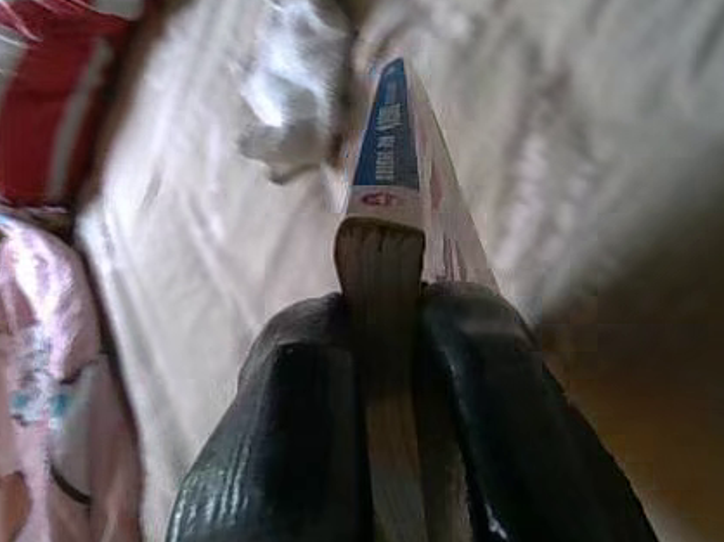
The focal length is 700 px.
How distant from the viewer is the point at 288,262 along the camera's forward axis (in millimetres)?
500

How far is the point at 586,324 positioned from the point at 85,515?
60.5 centimetres

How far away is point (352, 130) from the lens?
45.2 centimetres

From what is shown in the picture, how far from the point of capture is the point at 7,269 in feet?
3.52

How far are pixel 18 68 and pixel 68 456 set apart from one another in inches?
18.88

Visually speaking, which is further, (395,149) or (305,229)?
(305,229)

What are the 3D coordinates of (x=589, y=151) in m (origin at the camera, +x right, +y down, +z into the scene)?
(0.094, -0.049, 0.285)

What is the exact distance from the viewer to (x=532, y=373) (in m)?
0.07

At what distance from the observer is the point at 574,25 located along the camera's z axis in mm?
301

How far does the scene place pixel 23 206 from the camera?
1.00m

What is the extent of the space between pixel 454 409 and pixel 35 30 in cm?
89.5

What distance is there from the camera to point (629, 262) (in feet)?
0.85

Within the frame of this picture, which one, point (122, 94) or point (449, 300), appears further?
point (122, 94)

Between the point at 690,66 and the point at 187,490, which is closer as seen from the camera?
the point at 187,490

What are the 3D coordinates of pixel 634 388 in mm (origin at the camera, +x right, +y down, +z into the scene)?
(100, 43, 250)

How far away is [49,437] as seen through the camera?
720 millimetres

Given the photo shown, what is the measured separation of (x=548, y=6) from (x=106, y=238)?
27.90 inches
